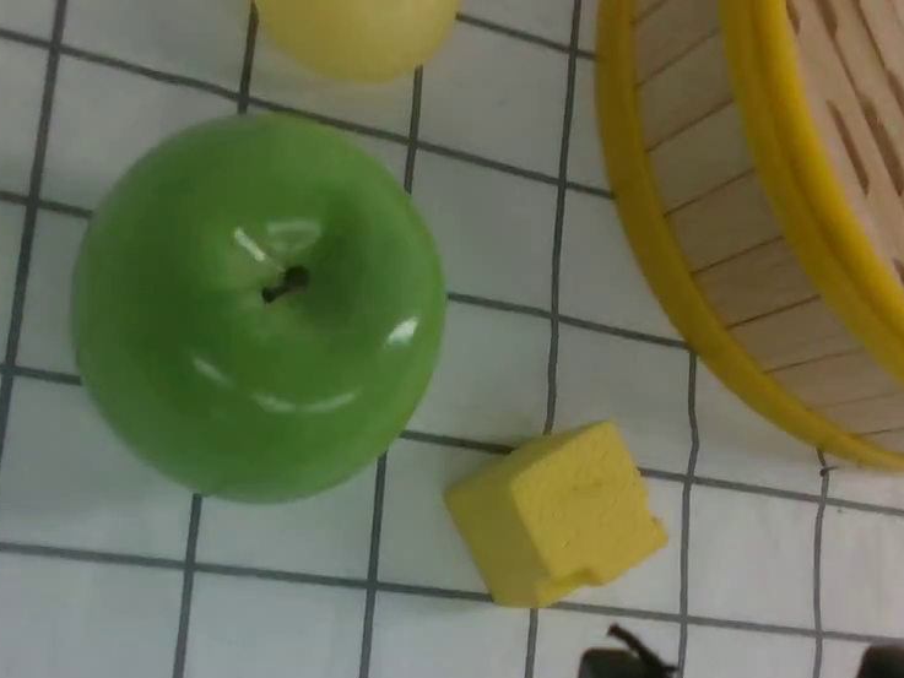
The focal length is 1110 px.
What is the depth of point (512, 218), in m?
0.317
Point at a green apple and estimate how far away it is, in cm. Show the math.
Location: (258, 302)
Edge pixels: (125, 175), (390, 440)
Apparent size = sqrt((390 - 125)**2 + (440 - 175)**2) = 375 px
Real size ~ 7.8 cm
Distance = focal length * real size / apparent size = 1110 * 7.8 / 375 = 23.1 cm
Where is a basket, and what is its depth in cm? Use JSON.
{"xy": [851, 139], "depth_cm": 33.0}
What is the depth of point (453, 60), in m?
0.316
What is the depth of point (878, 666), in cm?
11.0
